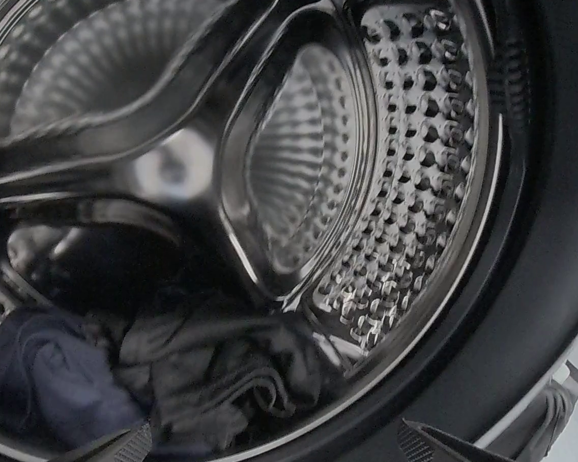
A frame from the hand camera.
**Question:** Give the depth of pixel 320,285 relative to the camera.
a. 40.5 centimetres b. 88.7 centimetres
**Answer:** a

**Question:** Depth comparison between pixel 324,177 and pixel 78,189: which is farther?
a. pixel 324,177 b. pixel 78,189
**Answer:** a

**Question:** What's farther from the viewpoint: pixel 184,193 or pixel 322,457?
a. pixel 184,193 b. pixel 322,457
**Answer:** a

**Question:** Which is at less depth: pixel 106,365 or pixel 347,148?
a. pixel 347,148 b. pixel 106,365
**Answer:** b

